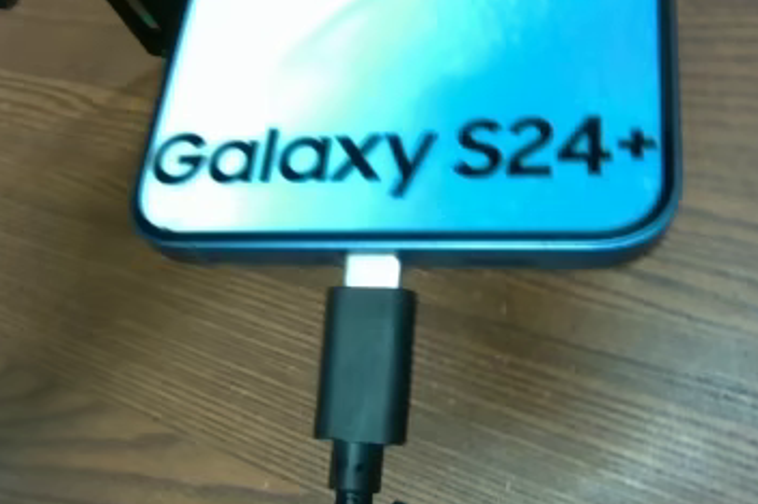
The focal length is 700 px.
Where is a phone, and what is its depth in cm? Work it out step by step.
Position in the image: (418, 104)
Edges: (162, 94), (677, 94)
Size in pixels = 677 - 162 = 515 px
Real size ≈ 7.1 cm
Depth = focal length × real size / size in pixels = 700 × 7.1 / 515 = 9.7 cm
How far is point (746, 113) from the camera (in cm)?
27.6
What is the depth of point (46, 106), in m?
0.414
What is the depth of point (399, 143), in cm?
9.1
